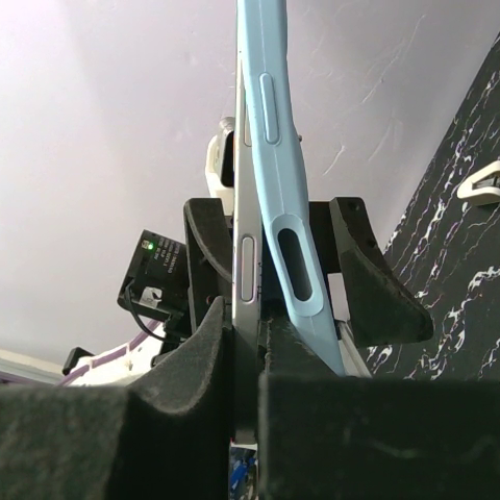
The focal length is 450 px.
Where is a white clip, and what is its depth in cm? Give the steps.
Pixel: (480, 190)
Edges: (483, 168), (483, 204)
Size in the image = 204 - 168 = 36 px
Real size ~ 4.6 cm
Distance = focal length * real size / size in the image = 450 * 4.6 / 36 = 57.5 cm
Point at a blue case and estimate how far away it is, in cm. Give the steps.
Pixel: (281, 177)
Edges: (258, 192), (306, 184)
Size in the image = sqrt((306 - 258)**2 + (192 - 184)**2) = 49 px
Real size ~ 1.3 cm
Distance = focal length * real size / size in the image = 450 * 1.3 / 49 = 11.9 cm
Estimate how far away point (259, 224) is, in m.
0.118
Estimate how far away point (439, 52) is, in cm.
71.8
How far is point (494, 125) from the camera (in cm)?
61.9
